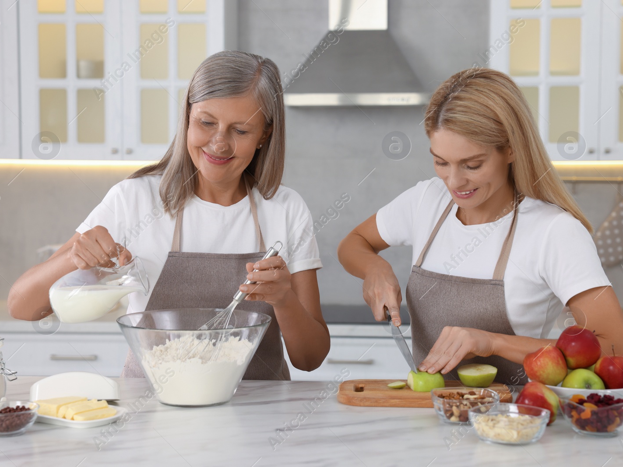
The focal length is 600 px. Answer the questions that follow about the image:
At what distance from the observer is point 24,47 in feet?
9.10

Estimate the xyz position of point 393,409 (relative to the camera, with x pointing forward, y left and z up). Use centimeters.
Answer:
(115, -16, -34)

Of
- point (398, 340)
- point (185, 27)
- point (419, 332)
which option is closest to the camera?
point (398, 340)

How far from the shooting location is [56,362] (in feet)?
8.57

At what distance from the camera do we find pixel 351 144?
3122 millimetres

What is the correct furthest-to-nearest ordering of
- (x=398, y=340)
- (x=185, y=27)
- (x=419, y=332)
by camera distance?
(x=185, y=27) > (x=419, y=332) > (x=398, y=340)

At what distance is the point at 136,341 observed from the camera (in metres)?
1.10

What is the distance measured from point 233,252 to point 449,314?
559 mm

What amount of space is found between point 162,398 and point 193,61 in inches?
77.1

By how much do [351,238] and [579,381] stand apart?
2.73ft

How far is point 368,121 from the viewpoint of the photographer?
3.11 m

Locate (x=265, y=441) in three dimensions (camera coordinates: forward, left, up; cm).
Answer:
(98, 7, -34)

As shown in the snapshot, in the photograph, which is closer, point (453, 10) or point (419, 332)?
point (419, 332)

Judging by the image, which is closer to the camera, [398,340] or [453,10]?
[398,340]

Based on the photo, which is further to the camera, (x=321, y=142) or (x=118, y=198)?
(x=321, y=142)

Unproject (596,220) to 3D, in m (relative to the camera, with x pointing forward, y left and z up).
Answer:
(3.00, -1.41, 0.06)

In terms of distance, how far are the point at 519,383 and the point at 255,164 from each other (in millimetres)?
840

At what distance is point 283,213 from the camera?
5.13ft

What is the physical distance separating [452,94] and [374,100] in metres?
1.41

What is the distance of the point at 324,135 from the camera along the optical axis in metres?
3.12

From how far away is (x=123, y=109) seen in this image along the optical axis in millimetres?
2754

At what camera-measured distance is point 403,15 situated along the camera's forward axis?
3047 millimetres

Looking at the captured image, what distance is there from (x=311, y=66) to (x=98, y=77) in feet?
3.24
